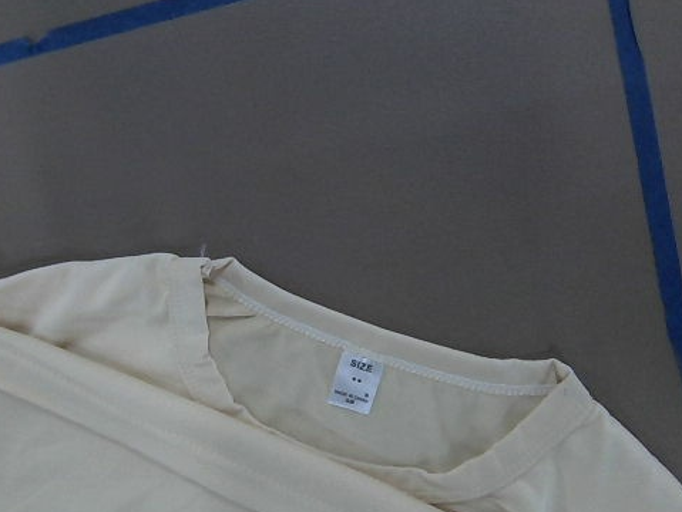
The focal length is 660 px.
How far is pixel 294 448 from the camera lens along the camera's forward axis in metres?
0.303

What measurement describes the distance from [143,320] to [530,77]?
207 mm

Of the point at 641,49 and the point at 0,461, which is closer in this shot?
the point at 641,49

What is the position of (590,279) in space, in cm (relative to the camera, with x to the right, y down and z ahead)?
(10.9, 1.0, 29.1)

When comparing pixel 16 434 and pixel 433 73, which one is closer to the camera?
pixel 433 73

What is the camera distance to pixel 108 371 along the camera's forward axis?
1.023ft

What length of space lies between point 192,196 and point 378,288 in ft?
0.314

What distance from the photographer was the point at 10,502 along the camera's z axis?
1.045ft

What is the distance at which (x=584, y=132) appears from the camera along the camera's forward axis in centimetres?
28.8

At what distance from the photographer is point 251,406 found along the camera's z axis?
0.306 metres

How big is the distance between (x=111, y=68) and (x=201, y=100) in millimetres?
45

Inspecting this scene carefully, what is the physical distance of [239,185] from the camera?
303 mm

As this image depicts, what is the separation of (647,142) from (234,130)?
0.593 ft

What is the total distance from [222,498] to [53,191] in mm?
167

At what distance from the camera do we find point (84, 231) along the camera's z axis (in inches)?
12.26

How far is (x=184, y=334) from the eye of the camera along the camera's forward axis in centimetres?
30.7

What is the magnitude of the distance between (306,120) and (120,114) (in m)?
0.087

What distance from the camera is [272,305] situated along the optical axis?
11.91 inches

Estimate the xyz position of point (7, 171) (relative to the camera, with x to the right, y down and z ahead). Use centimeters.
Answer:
(-16.0, -4.1, 31.3)

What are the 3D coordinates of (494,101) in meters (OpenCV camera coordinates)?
(0.067, -0.068, 0.291)

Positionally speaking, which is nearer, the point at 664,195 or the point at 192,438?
the point at 664,195
